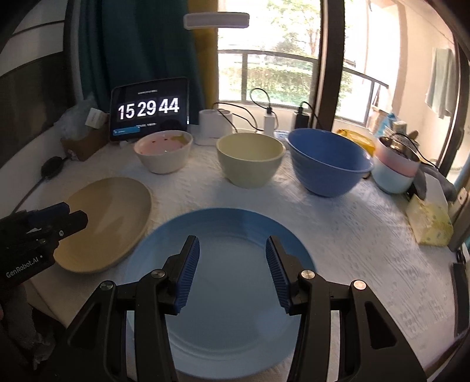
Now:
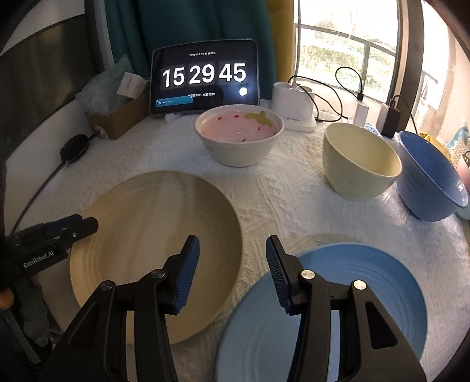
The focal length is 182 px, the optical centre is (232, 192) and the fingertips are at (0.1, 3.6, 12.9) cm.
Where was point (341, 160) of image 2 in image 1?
[225, 158]
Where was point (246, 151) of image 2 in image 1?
[163, 160]
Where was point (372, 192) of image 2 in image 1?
[255, 176]
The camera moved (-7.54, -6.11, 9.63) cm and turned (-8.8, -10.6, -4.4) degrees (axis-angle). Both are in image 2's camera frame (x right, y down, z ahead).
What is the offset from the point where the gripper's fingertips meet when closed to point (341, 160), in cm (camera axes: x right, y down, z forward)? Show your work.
Match in image 1: (225, 158)
Lens distortion: too large to triangulate
Depth by eye ~ 16.7 cm
Right of the camera ~ 11.7 cm
Down from the camera ~ -3.4 cm
From the fingertips = (right, down, depth) - fingertips = (11.7, -3.4, 16.7) - (0.1, 3.6, 12.9) = (11.6, -7.0, 3.8) cm
Between the fingers? no
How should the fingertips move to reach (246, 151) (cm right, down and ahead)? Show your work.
Match in image 1: (163, 160)
Lens distortion: too large to triangulate
Depth by eye ~ 20.5 cm
Right of the camera = (x - centre x) * depth / focal length = (246 - 232) * 20.5 / 182 = 1.6 cm
Down from the camera = (y - centre y) * depth / focal length = (151 - 192) * 20.5 / 182 = -4.6 cm
From the fingertips = (right, down, depth) - fingertips = (1.6, -4.6, 20.5) - (0.1, 3.6, 12.9) = (1.5, -8.2, 7.6) cm
Between the fingers? no
